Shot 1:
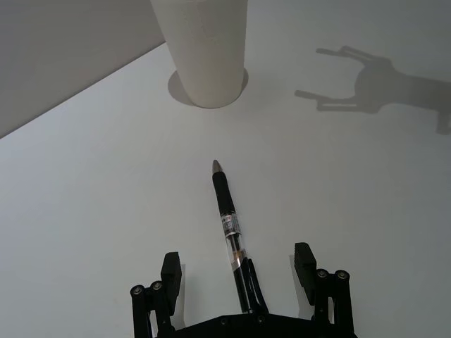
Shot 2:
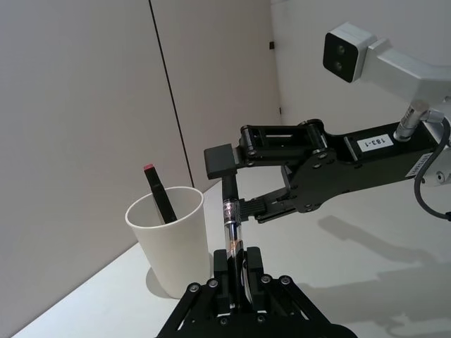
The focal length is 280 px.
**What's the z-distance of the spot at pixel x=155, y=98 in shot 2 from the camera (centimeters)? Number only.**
45.2

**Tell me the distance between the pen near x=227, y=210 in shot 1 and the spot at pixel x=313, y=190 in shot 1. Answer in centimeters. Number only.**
7.4

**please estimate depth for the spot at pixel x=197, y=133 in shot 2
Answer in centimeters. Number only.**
54.1

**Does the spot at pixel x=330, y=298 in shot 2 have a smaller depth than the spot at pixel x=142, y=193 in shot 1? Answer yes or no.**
no

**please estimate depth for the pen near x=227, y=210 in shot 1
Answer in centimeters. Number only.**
21.3

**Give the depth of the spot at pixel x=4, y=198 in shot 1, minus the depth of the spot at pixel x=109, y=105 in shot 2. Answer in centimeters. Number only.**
-15.0

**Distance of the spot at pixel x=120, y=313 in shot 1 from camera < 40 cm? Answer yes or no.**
yes

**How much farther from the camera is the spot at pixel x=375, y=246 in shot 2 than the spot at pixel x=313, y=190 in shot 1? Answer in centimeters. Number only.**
13.4

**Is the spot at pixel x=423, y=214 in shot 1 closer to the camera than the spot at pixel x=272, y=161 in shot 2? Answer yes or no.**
no

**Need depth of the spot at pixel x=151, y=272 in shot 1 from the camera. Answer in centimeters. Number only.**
19.9

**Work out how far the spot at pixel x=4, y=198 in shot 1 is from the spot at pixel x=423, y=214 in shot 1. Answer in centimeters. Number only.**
34.3

